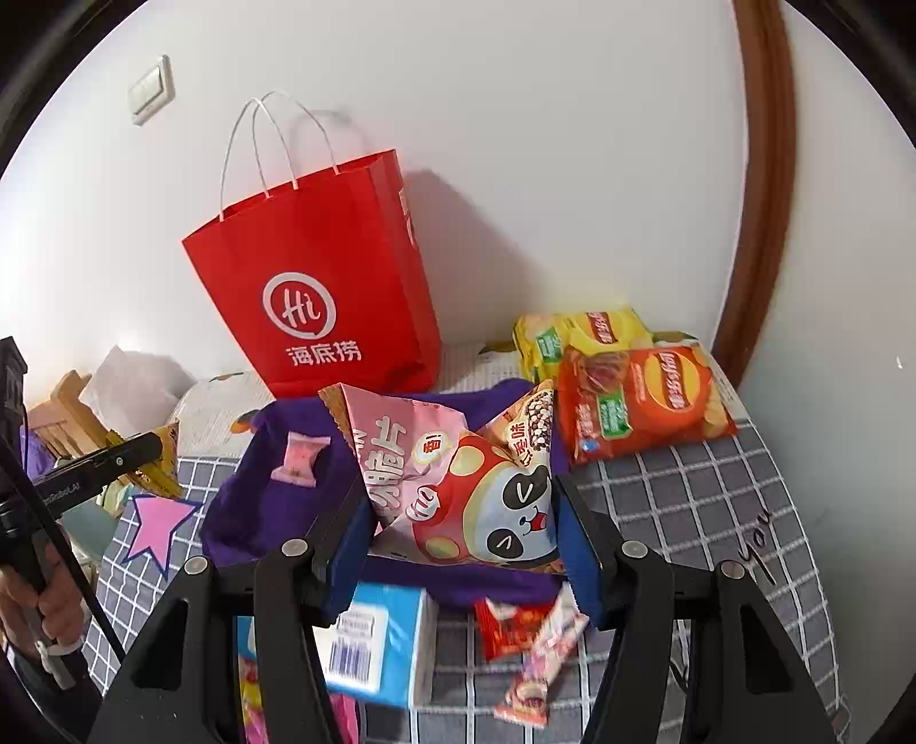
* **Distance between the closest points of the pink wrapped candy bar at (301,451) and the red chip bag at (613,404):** 25.5 centimetres
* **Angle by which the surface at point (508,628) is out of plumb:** 52°
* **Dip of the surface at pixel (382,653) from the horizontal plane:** 5°
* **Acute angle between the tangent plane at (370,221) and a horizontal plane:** 89°
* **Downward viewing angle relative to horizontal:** 40°
